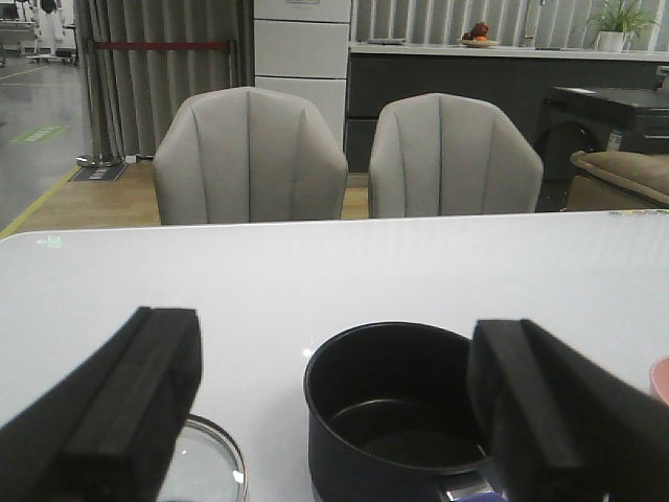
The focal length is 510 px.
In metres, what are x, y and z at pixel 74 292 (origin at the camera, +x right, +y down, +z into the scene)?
(-0.343, 0.085, 0.679)

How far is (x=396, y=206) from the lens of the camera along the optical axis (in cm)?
137.4

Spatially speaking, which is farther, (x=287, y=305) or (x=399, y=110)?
(x=399, y=110)

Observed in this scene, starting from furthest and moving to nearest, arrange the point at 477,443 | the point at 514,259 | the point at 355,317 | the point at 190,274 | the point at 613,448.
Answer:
the point at 514,259
the point at 190,274
the point at 355,317
the point at 477,443
the point at 613,448

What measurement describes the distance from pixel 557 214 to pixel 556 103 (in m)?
1.50

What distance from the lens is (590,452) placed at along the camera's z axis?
76 millimetres

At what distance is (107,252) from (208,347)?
31.1 centimetres

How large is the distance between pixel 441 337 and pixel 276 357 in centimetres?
20.0

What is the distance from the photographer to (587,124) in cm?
210.0

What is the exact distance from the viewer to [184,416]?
0.325 feet

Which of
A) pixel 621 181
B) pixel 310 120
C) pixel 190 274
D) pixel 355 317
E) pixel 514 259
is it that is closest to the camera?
pixel 355 317

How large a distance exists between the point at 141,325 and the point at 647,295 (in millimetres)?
795

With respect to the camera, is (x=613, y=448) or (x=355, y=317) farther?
(x=355, y=317)

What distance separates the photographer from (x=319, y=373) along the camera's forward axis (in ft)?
1.45

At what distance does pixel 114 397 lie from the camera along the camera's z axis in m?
0.08

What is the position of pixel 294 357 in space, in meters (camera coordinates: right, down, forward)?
(-0.046, 0.143, 0.568)

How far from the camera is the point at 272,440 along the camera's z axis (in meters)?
0.46

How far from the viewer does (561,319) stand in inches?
26.15

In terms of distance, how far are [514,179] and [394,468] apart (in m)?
1.18

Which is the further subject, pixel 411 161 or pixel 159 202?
pixel 411 161

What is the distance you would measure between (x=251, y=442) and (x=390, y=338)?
0.505 feet

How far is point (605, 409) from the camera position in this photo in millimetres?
76

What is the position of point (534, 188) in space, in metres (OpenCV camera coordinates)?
(0.529, -0.103, 1.367)
